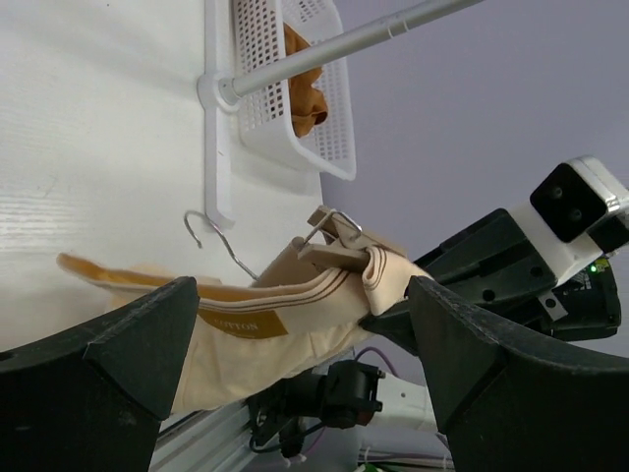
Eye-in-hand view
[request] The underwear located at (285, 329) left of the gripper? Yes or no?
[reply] yes
